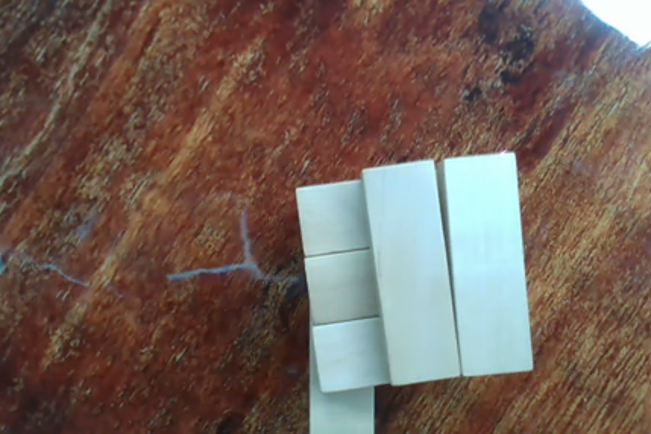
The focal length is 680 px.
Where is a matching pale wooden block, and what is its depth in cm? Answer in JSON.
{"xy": [477, 181], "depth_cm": 23.5}
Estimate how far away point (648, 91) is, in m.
0.344
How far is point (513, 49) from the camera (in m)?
0.340
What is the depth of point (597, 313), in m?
0.344
